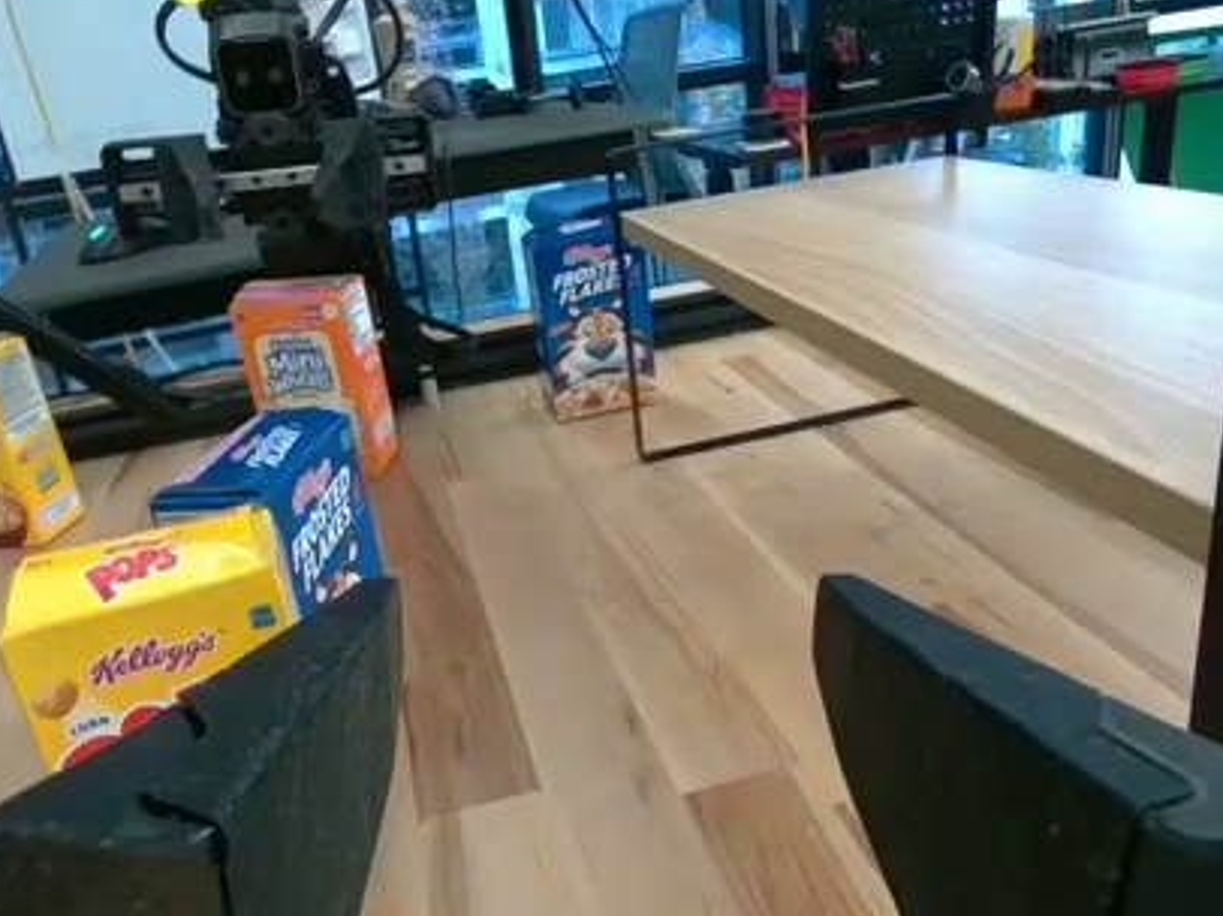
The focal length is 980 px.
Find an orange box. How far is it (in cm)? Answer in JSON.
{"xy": [305, 323], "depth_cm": 56.3}
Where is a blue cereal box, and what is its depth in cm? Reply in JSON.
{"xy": [573, 248], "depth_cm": 63.2}
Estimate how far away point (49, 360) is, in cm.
69.7
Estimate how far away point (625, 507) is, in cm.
53.5
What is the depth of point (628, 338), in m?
0.637
